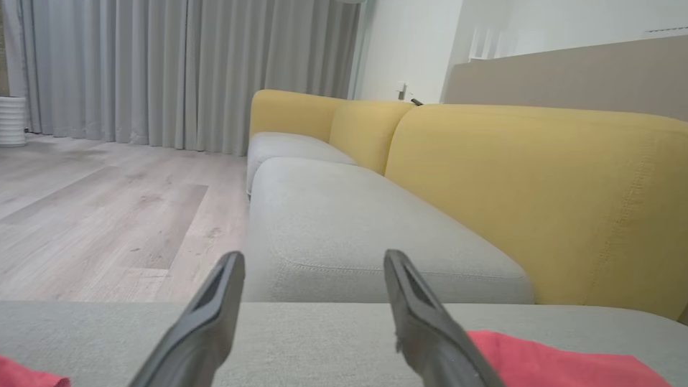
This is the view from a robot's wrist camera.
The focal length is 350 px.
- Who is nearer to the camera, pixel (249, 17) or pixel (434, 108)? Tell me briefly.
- Going with pixel (434, 108).
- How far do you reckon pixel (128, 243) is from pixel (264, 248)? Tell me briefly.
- Around 0.87 meters, point to point.
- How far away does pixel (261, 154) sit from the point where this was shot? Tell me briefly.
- 1.84 meters, roughly.
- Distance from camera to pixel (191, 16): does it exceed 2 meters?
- yes
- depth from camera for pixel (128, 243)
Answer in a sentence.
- It's 1.25 meters away.
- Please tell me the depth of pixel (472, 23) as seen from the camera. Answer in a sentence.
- The depth is 1.83 meters.
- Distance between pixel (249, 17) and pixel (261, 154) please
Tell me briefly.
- Best guess: 2.04 meters.
